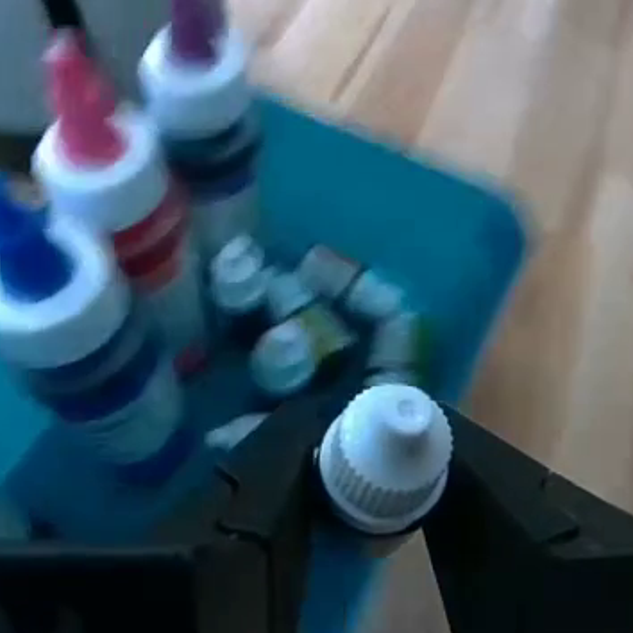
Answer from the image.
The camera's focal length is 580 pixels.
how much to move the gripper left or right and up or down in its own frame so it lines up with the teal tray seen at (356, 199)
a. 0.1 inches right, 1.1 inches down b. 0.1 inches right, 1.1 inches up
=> b. 0.1 inches right, 1.1 inches up
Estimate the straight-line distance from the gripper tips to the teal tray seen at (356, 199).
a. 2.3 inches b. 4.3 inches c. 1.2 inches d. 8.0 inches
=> b. 4.3 inches
